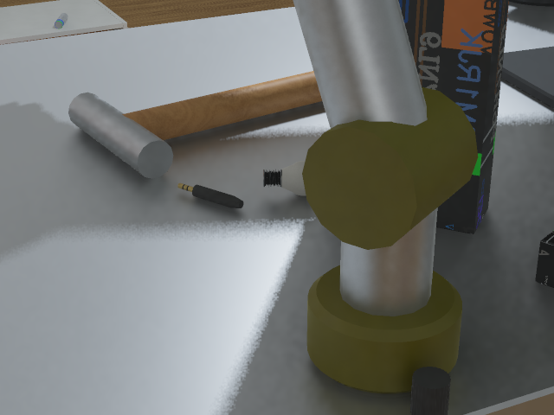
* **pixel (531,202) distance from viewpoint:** 65.3 cm.
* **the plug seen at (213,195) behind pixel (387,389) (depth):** 17.9 cm.
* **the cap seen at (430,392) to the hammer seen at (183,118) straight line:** 34.7 cm.
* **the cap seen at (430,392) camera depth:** 44.9 cm.
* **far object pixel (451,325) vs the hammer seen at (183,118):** The hammer seen at (183,118).
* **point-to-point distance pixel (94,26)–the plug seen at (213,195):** 176.1 cm.
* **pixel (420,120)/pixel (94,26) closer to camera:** Pixel (420,120).
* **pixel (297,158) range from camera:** 71.5 cm.
